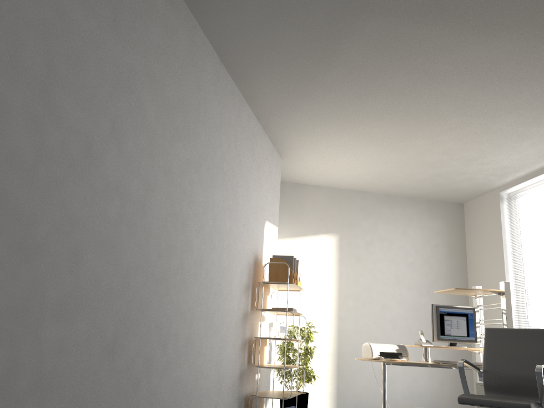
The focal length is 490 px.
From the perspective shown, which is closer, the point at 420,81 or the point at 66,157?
the point at 66,157

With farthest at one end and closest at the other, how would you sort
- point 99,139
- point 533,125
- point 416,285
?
point 416,285 > point 533,125 > point 99,139

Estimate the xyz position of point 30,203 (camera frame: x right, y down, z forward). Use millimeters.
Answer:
(-921, -2, 1883)

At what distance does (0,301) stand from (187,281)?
159 cm

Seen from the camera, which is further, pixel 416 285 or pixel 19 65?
pixel 416 285

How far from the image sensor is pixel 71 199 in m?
2.12

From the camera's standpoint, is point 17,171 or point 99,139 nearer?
point 17,171

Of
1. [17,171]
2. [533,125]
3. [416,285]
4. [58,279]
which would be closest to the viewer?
[17,171]

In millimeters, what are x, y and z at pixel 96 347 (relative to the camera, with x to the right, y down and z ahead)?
(-809, 661, 2276)

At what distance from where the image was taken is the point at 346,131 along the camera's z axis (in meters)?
5.11

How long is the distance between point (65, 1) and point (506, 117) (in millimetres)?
3992

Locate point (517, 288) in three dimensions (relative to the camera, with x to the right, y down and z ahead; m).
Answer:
(3.11, 1.07, 6.21)

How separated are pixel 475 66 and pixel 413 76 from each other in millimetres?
472

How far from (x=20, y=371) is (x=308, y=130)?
3.82 m

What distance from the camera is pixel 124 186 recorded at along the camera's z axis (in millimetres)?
2528

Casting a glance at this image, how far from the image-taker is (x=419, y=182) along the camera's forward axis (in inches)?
257

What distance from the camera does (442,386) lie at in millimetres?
6523

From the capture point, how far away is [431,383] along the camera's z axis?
6.50 m

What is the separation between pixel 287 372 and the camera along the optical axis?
217 inches

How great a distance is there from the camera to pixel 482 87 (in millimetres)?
4131

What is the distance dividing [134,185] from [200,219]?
921 mm

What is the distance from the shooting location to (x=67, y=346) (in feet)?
6.81

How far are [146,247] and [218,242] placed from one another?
1138 mm
